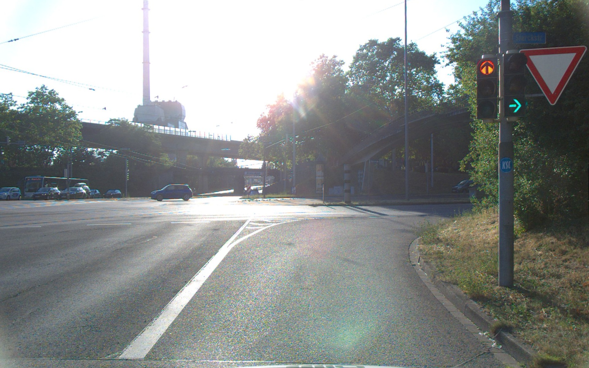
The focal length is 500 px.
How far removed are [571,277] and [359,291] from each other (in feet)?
9.55

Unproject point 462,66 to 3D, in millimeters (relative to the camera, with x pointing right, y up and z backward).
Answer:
(3984, 2682, -12114)

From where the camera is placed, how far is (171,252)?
431 inches

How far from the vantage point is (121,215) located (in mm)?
23014

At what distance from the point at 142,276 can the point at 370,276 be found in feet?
12.3

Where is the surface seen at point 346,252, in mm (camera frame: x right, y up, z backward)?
(1037, -1511, -10923)

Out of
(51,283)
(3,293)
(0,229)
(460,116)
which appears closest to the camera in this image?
(3,293)

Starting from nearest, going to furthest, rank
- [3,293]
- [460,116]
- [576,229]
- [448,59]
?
[3,293] < [576,229] < [448,59] < [460,116]

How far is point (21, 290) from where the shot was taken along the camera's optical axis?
6988 millimetres

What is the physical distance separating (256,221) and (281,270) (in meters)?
10.7

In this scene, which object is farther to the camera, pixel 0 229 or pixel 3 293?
pixel 0 229

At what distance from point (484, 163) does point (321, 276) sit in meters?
8.06

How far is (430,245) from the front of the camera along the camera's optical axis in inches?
439

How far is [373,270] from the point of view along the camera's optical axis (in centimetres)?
887

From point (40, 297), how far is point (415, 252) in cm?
776

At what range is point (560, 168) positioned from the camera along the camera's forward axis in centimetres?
982

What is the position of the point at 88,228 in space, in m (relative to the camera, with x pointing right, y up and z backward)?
(-6.98, -1.51, -16.37)

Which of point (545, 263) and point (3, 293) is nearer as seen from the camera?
point (3, 293)

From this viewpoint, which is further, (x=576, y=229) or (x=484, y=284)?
(x=576, y=229)

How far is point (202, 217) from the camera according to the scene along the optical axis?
21619 mm

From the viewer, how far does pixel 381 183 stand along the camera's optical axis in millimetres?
73827

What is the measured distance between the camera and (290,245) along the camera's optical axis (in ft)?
39.7

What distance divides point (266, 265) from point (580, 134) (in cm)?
624
